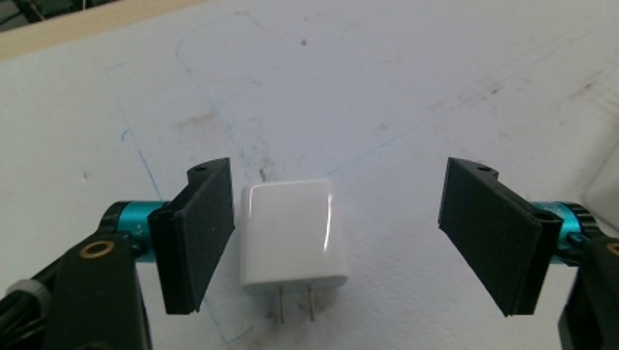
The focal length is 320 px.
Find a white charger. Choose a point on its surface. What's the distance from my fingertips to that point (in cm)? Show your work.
Where the fingertips would meet: at (336, 195), depth ≈ 11.4 cm
White charger: at (292, 235), depth ≈ 14.4 cm
Forward = object depth - fingertip depth = 14.4 - 11.4 = 3.0 cm
Right of the fingertips ≈ -1.7 cm
Down from the fingertips ≈ 2.0 cm
Distance = sqrt(forward^2 + right^2 + down^2) = sqrt(3.0^2 + (-1.7)^2 + 2.0^2) = 4.0 cm
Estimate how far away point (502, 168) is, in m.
0.199
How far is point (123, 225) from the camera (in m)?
0.079
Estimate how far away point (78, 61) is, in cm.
23.8
